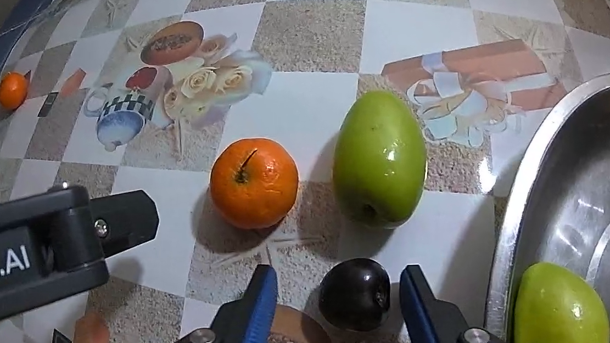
Question: Getting the small orange near (252, 185) to the metal bowl near (570, 212) means moving it which way on screen, right or left?
Answer: right

Question: Work out the camera-relative left/right, up/down and forward/back move that takes the metal bowl near (570, 212) to the spot where the green fruit near (380, 143) is.
Answer: left 0.093 m, up 0.027 m and back 0.013 m

Question: Is the small orange near (252, 185) thinner than 0.017 m across?
Answer: no

Question: Does the green fruit near (380, 143) measure over 0.02 m across?
Answer: yes

